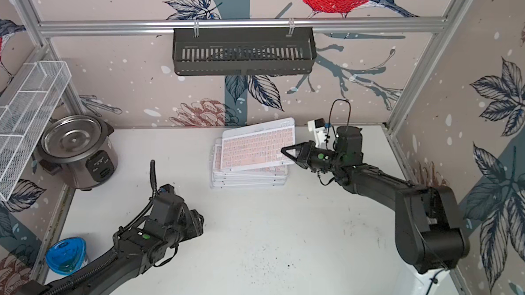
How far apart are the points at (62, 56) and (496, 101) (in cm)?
121.8
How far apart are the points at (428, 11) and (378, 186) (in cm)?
62.6
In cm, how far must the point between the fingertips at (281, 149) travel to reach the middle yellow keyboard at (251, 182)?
17.3
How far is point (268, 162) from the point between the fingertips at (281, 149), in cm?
5.5
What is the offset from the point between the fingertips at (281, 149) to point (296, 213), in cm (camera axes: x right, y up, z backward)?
5.7, -19.9, -5.6
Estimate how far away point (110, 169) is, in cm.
102.2
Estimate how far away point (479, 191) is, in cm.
81.7
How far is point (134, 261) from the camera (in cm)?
57.5
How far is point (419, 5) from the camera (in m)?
0.913
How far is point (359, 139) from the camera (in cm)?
77.2
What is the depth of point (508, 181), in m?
0.727
